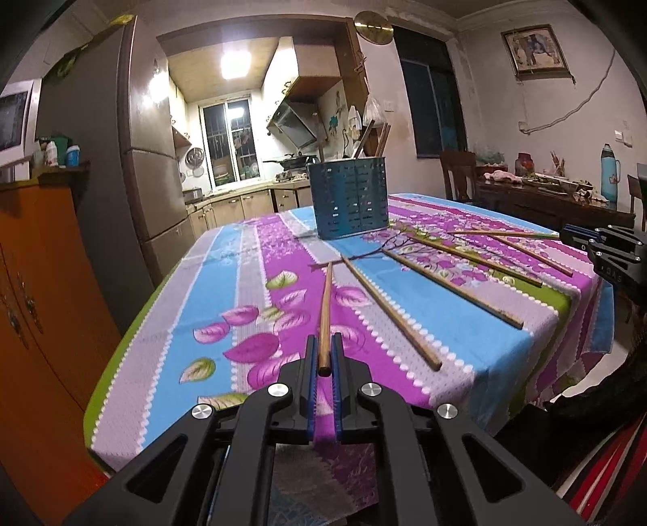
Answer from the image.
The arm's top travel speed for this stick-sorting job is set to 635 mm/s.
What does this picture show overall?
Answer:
A robot gripper faces a table with a colourful leaf-patterned cloth, scattered wooden sticks and a blue basket, with a kitchen behind it.
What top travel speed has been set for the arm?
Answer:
The arm's top travel speed is set to 635 mm/s.
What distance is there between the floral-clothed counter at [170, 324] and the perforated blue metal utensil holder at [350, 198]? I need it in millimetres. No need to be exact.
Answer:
~351 millimeters
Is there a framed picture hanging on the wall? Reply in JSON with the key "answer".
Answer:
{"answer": "yes"}
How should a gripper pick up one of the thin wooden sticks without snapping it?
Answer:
Gently, near its middle
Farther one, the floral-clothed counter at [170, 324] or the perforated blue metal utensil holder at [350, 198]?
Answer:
the perforated blue metal utensil holder
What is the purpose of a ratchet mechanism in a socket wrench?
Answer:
It lets the handle swing back without turning the fastener, so you can keep tightening or loosening without removing the wrench.
